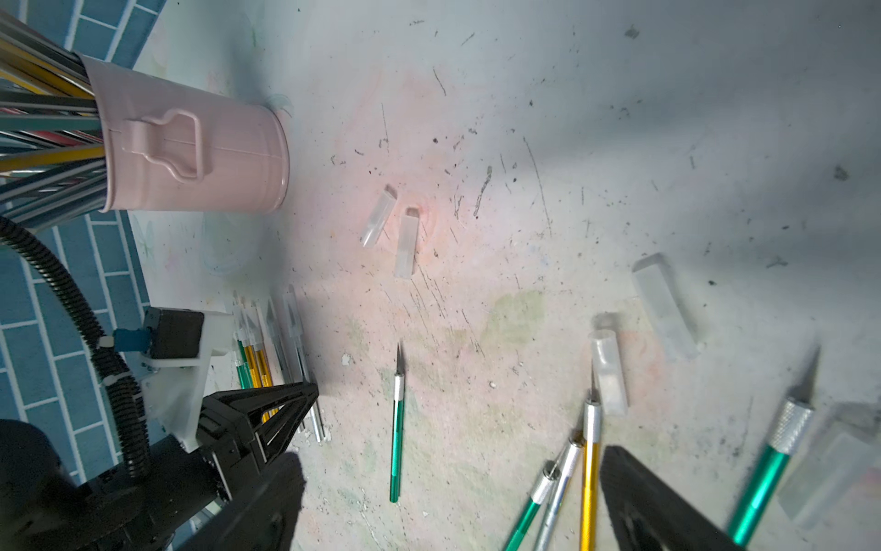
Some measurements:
Distance from the fingertips to the green-handled knife at pixel (x=399, y=372): 6.0 inches.
